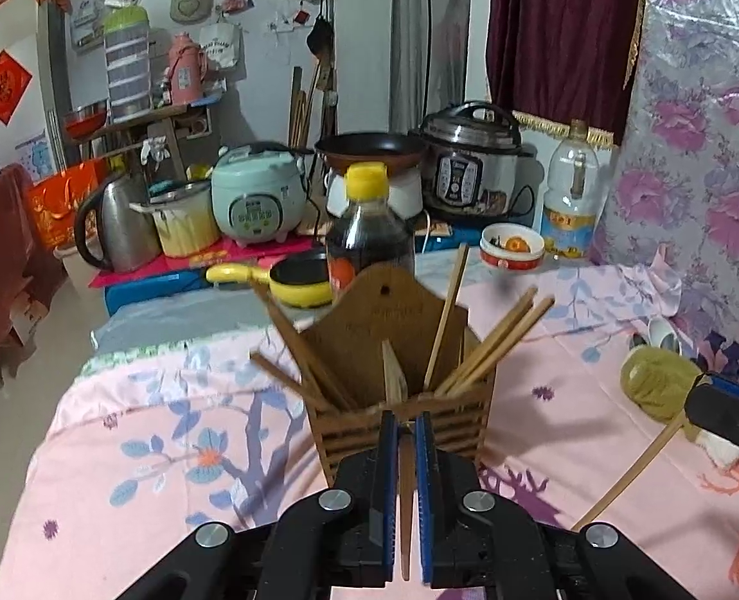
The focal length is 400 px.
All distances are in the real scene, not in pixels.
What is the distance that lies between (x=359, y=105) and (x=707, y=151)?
1.90 m

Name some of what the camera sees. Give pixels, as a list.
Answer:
- chopstick [405,522]

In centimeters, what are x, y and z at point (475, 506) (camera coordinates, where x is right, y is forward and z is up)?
(2.2, 7.3, -4.3)

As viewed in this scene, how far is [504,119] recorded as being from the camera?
34.09 inches

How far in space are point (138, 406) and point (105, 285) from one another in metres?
0.51

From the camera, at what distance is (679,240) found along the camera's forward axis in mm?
529

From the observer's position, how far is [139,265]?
841mm

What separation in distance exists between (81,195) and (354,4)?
5.334 ft

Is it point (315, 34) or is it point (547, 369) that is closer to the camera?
point (547, 369)

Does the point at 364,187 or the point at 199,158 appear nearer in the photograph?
the point at 364,187

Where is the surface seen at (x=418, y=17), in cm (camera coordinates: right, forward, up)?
(22.3, 176.3, 156.8)

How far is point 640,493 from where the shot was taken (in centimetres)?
28.4

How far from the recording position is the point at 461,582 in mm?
61

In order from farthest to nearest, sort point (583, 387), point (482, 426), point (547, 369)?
point (547, 369) > point (583, 387) > point (482, 426)

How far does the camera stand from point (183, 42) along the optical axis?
1.44 meters

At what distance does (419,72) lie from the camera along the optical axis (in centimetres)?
195.4

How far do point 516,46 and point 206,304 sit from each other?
3.146 ft

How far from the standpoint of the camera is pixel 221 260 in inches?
32.64
